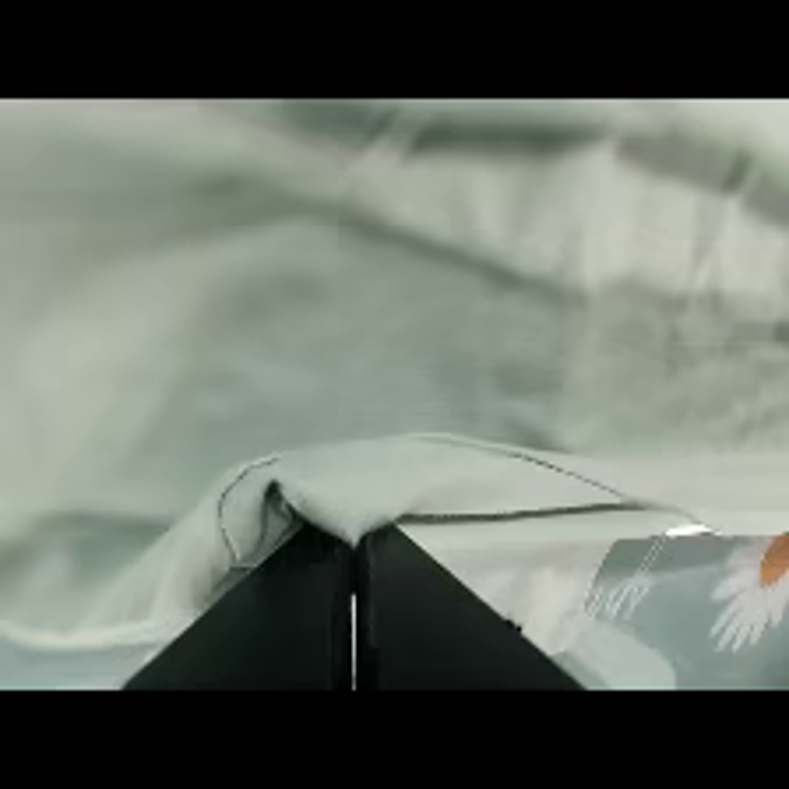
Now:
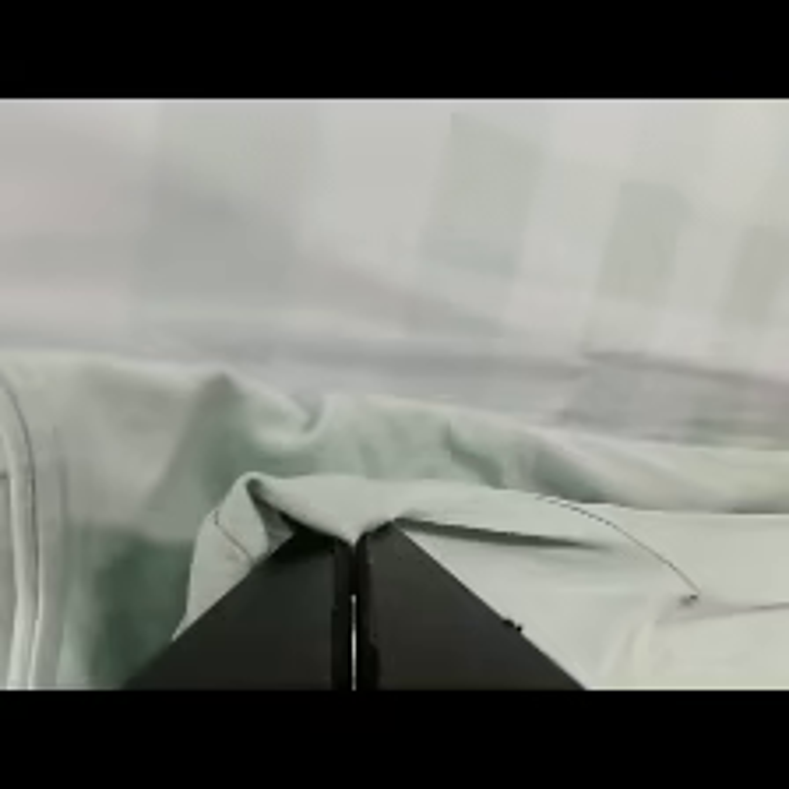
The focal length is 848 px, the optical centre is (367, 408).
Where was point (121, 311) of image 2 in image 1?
out of view
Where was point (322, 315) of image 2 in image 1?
out of view
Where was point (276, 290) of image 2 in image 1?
out of view
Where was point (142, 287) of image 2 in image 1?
out of view
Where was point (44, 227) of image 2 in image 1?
out of view
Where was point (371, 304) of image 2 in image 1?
out of view
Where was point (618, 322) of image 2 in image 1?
out of view
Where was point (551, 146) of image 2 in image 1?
out of view
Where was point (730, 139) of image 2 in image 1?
out of view
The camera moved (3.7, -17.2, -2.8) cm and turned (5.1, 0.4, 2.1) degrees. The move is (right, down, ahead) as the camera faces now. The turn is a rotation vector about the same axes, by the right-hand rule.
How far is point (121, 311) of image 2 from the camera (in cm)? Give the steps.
Match in image 1: out of view, so can't triangulate
Depth ≈ 19.5 cm
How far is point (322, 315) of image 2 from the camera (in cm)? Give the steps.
Match in image 1: out of view, so can't triangulate
Depth ≈ 22.5 cm
